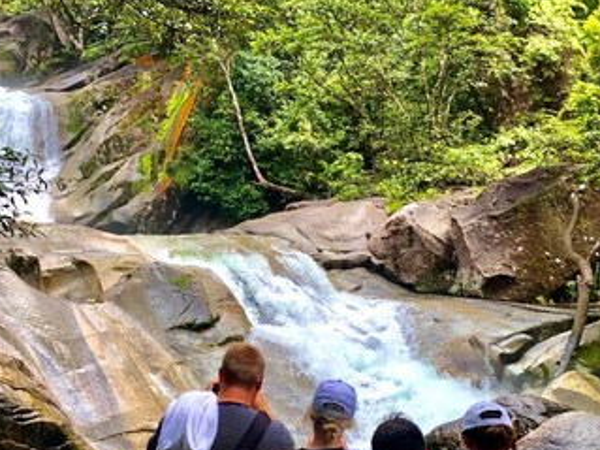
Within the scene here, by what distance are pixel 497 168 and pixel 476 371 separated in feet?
13.7

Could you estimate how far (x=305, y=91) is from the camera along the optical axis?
23.3 meters

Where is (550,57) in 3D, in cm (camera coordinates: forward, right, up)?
(2040, 549, 363)

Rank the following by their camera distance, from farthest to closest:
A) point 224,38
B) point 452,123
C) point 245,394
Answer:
point 452,123 → point 224,38 → point 245,394

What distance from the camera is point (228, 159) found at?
2578 cm

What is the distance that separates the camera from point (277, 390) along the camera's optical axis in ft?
48.9

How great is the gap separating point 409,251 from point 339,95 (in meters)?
5.04

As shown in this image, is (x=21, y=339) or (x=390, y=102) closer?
(x=21, y=339)

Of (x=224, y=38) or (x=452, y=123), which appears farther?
(x=452, y=123)

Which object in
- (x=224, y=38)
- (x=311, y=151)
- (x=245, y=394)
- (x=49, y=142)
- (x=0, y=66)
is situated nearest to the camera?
(x=245, y=394)

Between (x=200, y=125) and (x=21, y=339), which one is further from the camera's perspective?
(x=200, y=125)

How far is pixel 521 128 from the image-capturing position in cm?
1702

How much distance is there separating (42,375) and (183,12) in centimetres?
716

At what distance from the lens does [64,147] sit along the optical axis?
29.9m

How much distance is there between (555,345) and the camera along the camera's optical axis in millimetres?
15868

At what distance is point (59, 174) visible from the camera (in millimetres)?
28317

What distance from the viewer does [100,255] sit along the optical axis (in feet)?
57.5

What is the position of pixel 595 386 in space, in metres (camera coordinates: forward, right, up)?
(13.65, 4.52, -2.47)

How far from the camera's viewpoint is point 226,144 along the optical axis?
84.0ft

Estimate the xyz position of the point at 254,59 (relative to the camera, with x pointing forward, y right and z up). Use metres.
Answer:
(25.29, -1.19, 4.37)

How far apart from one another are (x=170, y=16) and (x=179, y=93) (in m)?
20.5

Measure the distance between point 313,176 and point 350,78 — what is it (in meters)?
3.87

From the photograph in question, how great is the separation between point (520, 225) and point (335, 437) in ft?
52.7
